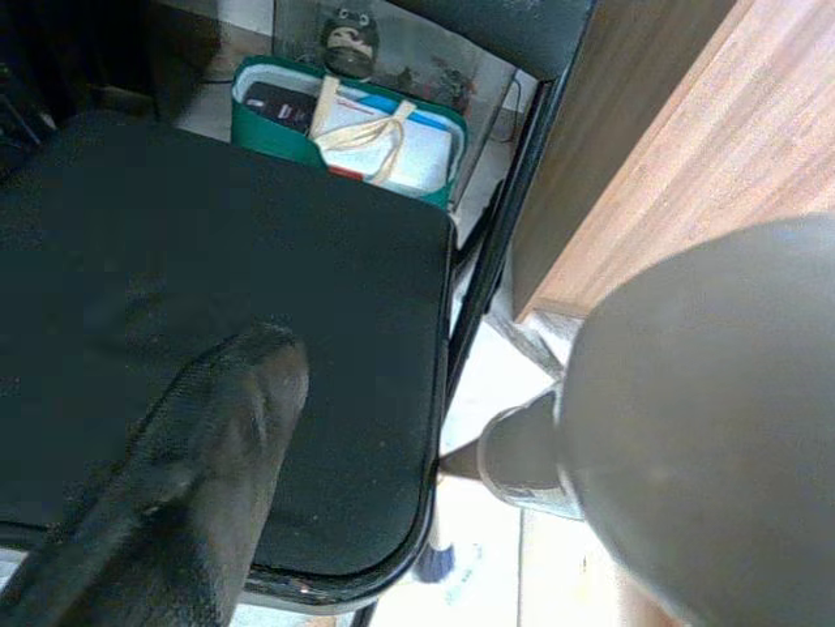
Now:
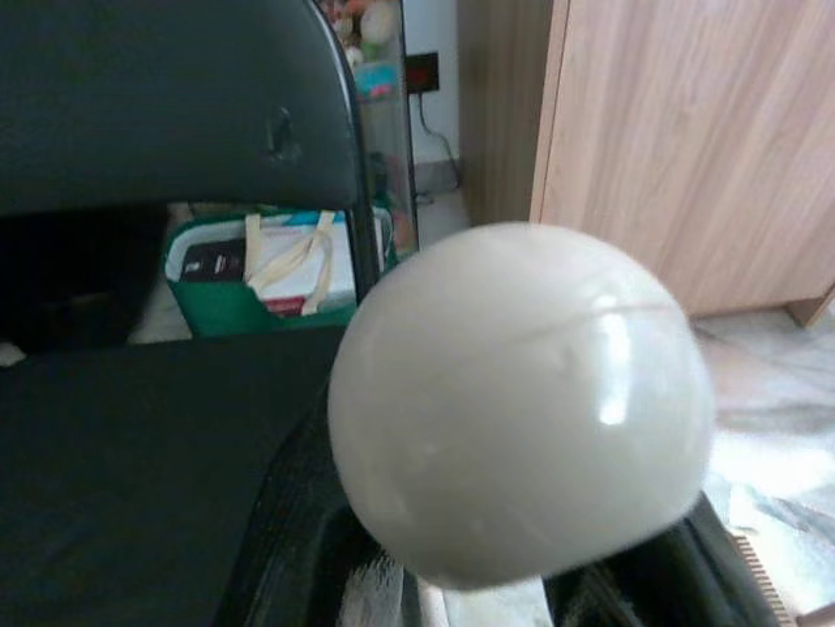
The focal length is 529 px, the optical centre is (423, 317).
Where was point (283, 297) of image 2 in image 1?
[345, 168]
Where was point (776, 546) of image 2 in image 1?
hidden
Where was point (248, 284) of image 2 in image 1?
[314, 140]
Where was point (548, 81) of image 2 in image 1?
[702, 58]
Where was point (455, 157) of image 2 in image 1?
[519, 111]
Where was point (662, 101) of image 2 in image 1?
[781, 122]
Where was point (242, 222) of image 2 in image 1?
[318, 80]
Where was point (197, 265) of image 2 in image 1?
[261, 104]
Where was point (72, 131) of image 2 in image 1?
out of view
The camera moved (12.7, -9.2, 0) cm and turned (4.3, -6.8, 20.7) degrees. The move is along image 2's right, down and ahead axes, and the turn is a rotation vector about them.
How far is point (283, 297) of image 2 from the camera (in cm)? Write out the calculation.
In image 1: (345, 168)
Lens distortion: small
Without the rotation = (345, 168) rotated by (-4.3, 6.8, -20.7) degrees = (369, 236)
Shift in x = 369 - 283 = 86 px
Pixels from centre = 369 - 423 = -54 px
Depth = (focal length * move right - pixels from centre * move ahead) / shift = (529 * 12.7 - (-54) * 0) / 86 = (6718.3 - 0) / 86 = 6718.3 / 86 = 78.1 cm
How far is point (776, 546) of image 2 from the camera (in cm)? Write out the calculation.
In image 1: hidden, so can't triangulate
Depth ~ 76.3 cm
